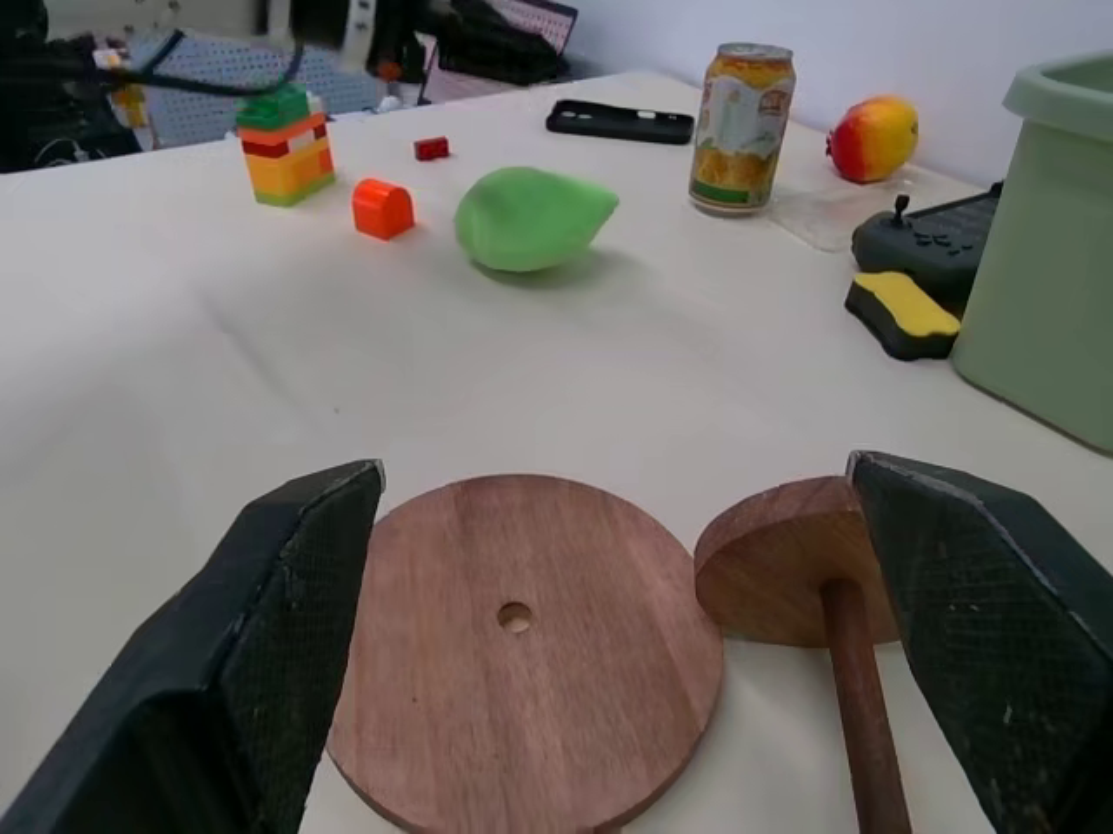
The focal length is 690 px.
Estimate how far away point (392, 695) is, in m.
0.21
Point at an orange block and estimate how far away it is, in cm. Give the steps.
Location: (379, 204)
Edges: (353, 209), (411, 209)
Size in the image = 411 - 353 = 58 px
True size ≈ 4.1 cm
Depth = focal length * true size / size in the image = 690 * 4.1 / 58 = 48.8 cm
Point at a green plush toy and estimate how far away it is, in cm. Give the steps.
Location: (524, 218)
Edges: (521, 272), (546, 172)
Size in the image = sqrt((546 - 521)^2 + (272 - 172)^2) = 103 px
True size ≈ 6.5 cm
Depth = focal length * true size / size in the image = 690 * 6.5 / 103 = 43.5 cm
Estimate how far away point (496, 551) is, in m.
0.25
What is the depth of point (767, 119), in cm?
48.7
